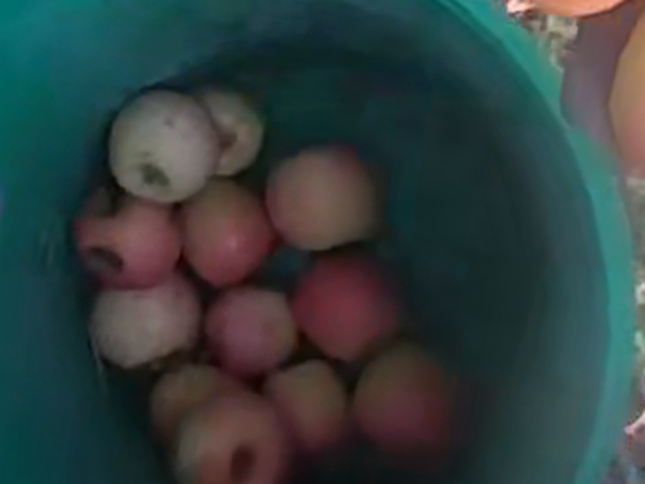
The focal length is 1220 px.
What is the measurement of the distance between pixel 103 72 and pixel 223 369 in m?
0.168

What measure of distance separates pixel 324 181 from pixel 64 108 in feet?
0.456

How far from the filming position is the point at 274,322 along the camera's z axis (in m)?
0.611

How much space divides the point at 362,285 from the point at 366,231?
2.7 centimetres

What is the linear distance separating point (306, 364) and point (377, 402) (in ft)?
0.132

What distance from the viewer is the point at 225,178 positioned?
61.0 cm

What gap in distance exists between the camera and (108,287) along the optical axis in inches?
23.23

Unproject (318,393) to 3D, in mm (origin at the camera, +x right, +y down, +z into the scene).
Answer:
(-2, 75, 604)

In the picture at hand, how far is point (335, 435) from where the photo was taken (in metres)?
0.594

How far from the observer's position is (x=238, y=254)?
617 mm

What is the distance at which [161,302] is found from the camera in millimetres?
605

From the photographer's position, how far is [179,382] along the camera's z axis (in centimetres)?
61.4

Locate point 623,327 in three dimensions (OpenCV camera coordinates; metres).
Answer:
(0.098, 0.028, 0.395)

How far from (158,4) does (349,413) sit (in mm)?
224

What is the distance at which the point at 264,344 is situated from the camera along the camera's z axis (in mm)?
609

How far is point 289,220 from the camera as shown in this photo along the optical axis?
0.594 meters

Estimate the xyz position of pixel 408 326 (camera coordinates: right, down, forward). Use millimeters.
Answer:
(44, 43, 620)

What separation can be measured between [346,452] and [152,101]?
0.191 meters
